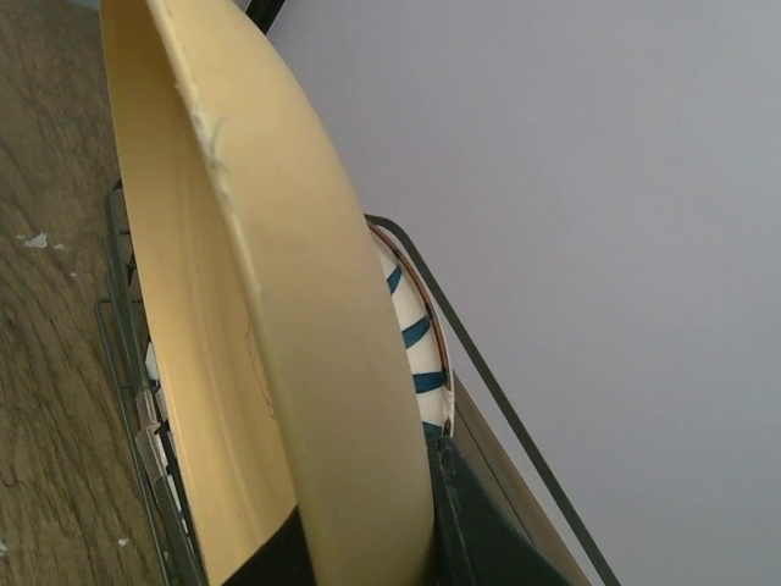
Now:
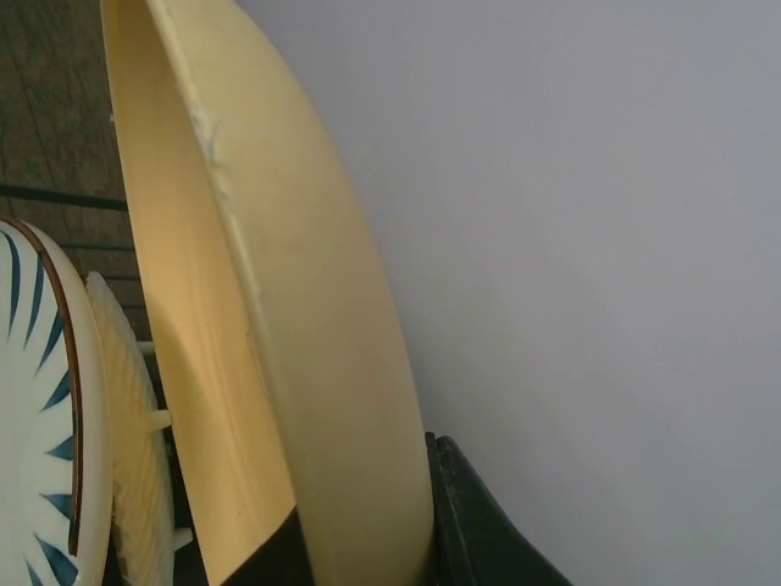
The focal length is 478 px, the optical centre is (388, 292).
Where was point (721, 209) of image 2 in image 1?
[752, 182]
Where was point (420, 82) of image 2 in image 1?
[487, 109]
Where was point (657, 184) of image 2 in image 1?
[699, 170]
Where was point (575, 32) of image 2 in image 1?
[621, 64]
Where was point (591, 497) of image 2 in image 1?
[670, 424]
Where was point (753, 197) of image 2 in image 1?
[775, 171]
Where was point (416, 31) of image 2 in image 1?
[481, 70]
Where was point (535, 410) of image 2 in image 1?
[613, 361]
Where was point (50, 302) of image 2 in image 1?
hidden
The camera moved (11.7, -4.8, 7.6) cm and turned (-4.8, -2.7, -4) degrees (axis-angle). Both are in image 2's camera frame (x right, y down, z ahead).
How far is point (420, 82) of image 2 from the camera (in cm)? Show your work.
In image 1: (487, 109)
Lens distortion: small
With the camera's turn undone = (487, 109) rotated by (4.8, 2.7, 4) degrees = (529, 68)
Parallax in x = 529 − 420 = 109 px
Pixels from centre = 529 − 388 = 141 px
Depth = (focal length × move right − pixels from centre × move ahead) / parallax = (478 × 11.7 − 141 × 7.6) / 109 = (5592.6 − 1071.6) / 109 = 4521 / 109 = 41.5 cm
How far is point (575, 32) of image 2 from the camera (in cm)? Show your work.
In image 1: (621, 64)
Lens distortion: small
With the camera's turn undone = (621, 64) rotated by (4.8, 2.7, 4) degrees = (679, 25)
Parallax in x = 679 − 575 = 104 px
Pixels from centre = 679 − 388 = 291 px
Depth = (focal length × move right − pixels from centre × move ahead) / parallax = (478 × 11.7 − 291 × 7.6) / 104 = (5592.6 − 2211.6) / 104 = 3381 / 104 = 32.5 cm
